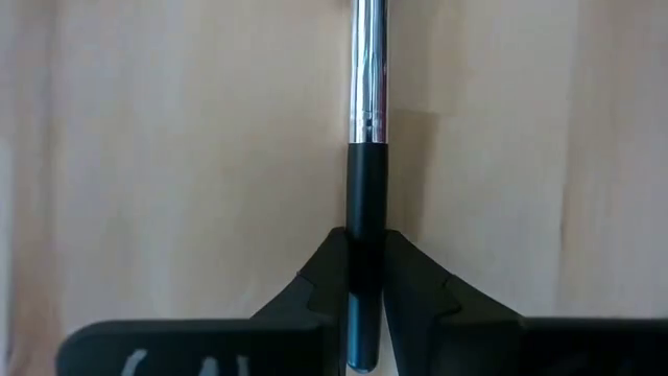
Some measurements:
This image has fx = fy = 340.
(1) Camera-to-point at (39, 62) range in centimeters? Just the number.
Solution: 9.3
(2) Camera-to-point at (233, 43) range in centimeters? Just the number.
Solution: 9.6
(3) Need depth of the point at (249, 115) from the camera. In centimeters, please. Just the number.
Solution: 9.9
(4) Camera distance of the point at (313, 107) in centimeters? Just the number.
Solution: 10.0
